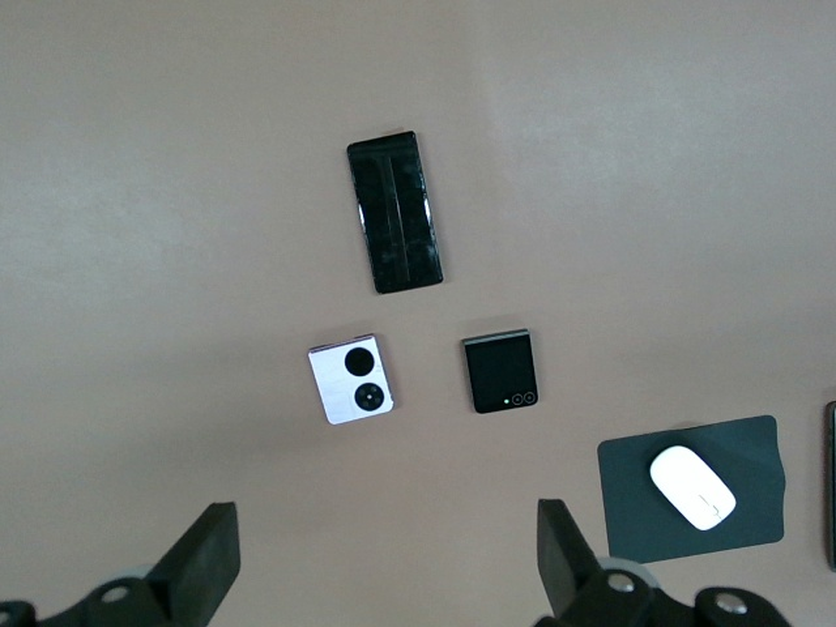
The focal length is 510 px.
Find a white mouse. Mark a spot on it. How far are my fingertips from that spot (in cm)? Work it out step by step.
Where the fingertips would meet: at (390, 510), depth ≈ 16.4 cm
White mouse: at (683, 477), depth ≈ 56.1 cm
Ahead = object depth - fingertip depth = 56.1 - 16.4 = 39.7 cm
Right of the fingertips ≈ 30.3 cm
Down from the fingertips ≈ 11.5 cm
Straight-line distance = √(ahead² + right² + down²) = √(39.7² + 30.3² + 11.5²) = 51.2 cm
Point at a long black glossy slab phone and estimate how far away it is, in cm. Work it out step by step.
Pixel: (396, 218)
Edge pixels: (380, 137), (409, 288)
Apparent span = √((409 - 380)² + (288 - 137)²) = 154 px
Real span ≈ 15.7 cm
Depth = focal length × real span / apparent span = 510 × 15.7 / 154 = 52.0 cm
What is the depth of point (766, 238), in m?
0.54
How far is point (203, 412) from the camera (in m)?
0.56
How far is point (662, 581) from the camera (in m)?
0.60
